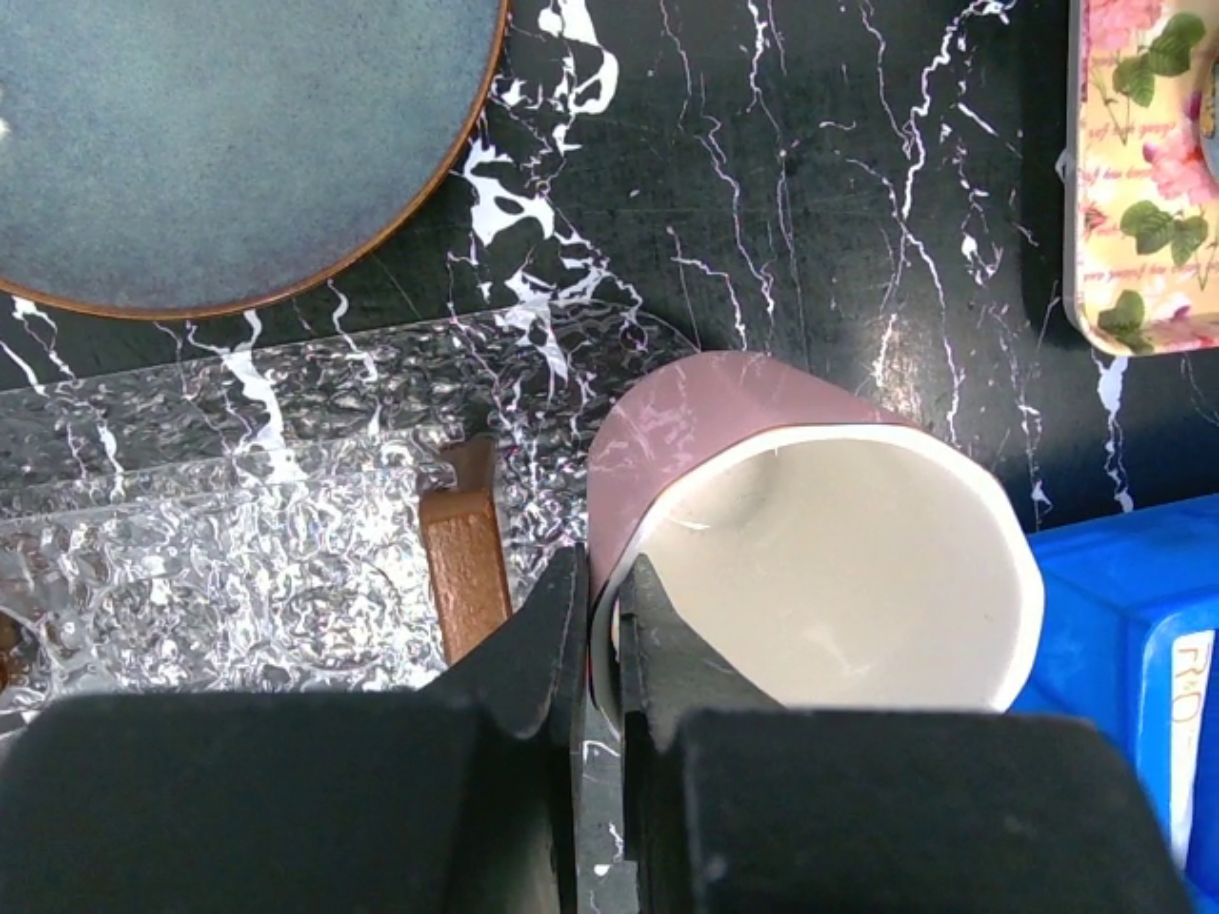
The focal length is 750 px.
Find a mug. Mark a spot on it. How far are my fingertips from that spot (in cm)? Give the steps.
Where the fingertips would meet: at (602, 560), depth: about 14.9 cm
Mug: at (852, 562), depth: about 19.0 cm
Forward = object depth - fingertip depth = 19.0 - 14.9 = 4.1 cm
Right of the fingertips: about 6.3 cm
Down from the fingertips: about 0.6 cm
Total distance = sqrt(forward^2 + right^2 + down^2) = sqrt(4.1^2 + 6.3^2 + 0.6^2) = 7.5 cm
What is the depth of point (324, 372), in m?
0.252
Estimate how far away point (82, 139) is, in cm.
22.0
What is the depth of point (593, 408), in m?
0.267
